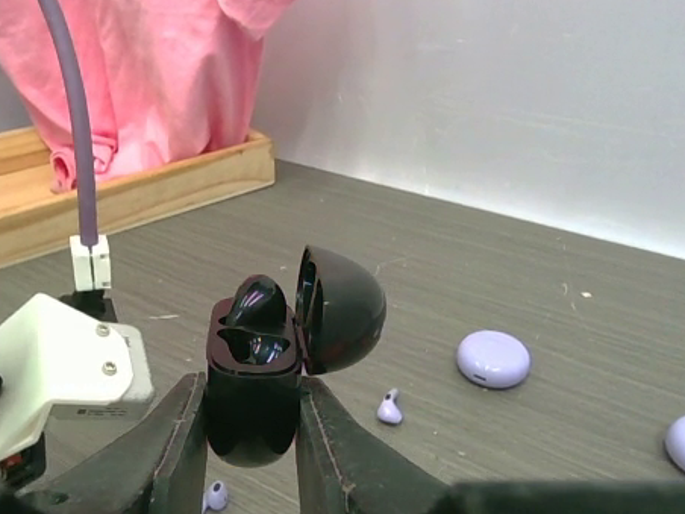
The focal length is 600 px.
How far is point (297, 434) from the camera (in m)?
0.125
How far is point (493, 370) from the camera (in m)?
0.405
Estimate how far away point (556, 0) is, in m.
0.526
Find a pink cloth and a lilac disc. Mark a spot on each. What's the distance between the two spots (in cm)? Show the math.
Pink cloth: at (168, 21), depth ≈ 56.8 cm
Lilac disc: at (491, 357), depth ≈ 41.1 cm
Offset in the image plane ≈ 39.8 cm
Depth offset = 56.8 - 41.1 = 15.7 cm
Straight-line distance = √(offset in the image plane² + depth offset²) = √(39.8² + 15.7²) = 42.8 cm
